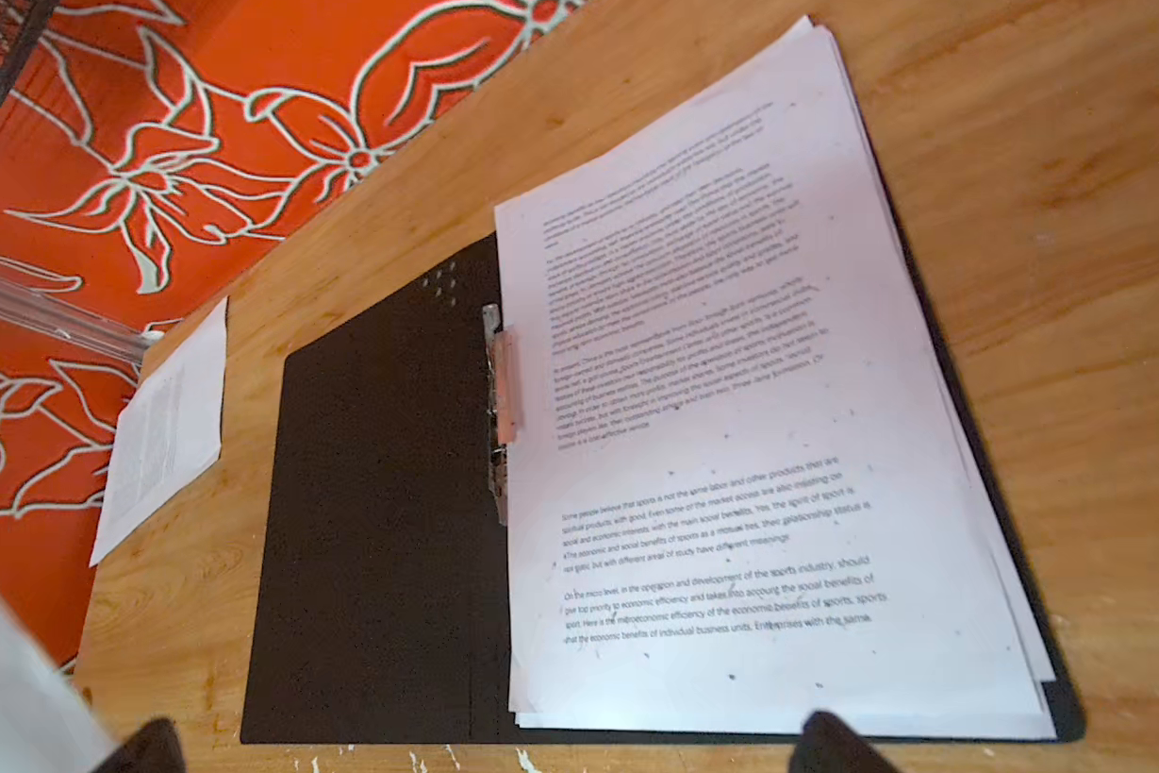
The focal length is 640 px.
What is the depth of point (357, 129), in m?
0.613
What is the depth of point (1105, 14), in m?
0.249
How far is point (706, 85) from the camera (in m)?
0.373
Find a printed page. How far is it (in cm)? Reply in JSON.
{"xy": [754, 565], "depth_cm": 27.0}
